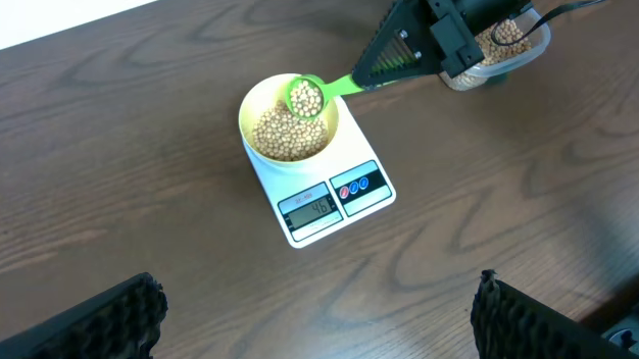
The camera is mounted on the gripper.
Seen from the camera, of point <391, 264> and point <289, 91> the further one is point <391, 264>.
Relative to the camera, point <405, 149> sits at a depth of 47.1 centimetres.
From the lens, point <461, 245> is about 42.5 centimetres away.
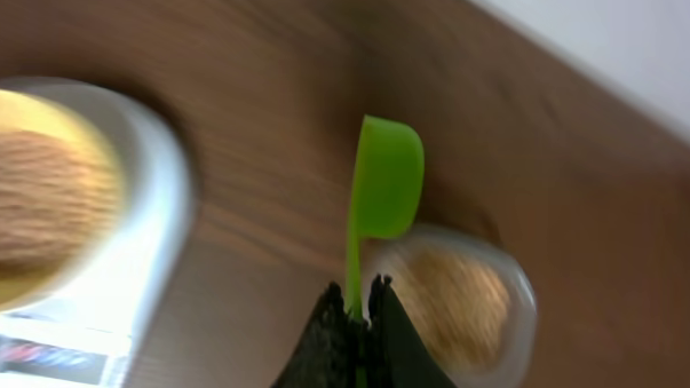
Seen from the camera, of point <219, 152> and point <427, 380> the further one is point <219, 152>.
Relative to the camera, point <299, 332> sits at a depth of 33.4 centimetres.
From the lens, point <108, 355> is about 26.4 centimetres away.
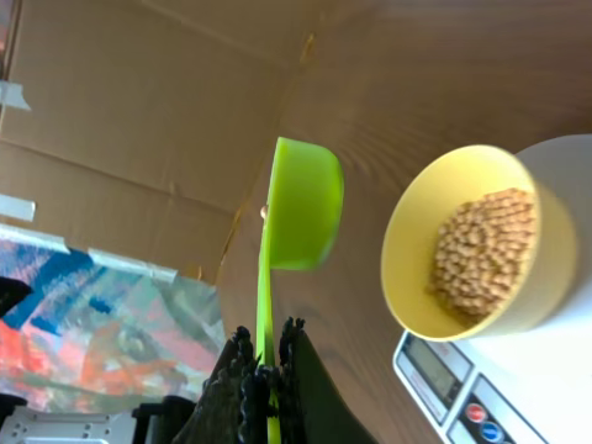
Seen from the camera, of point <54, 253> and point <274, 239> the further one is point <54, 253>.
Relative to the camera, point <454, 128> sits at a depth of 39.8 centimetres.
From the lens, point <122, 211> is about 95.7 centimetres away.
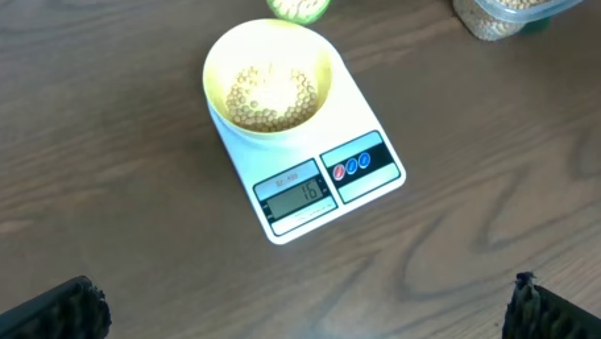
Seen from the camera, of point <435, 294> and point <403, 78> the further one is point <403, 78>.
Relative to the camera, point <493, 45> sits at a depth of 50.4 centimetres.
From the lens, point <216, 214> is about 42.6 centimetres away.
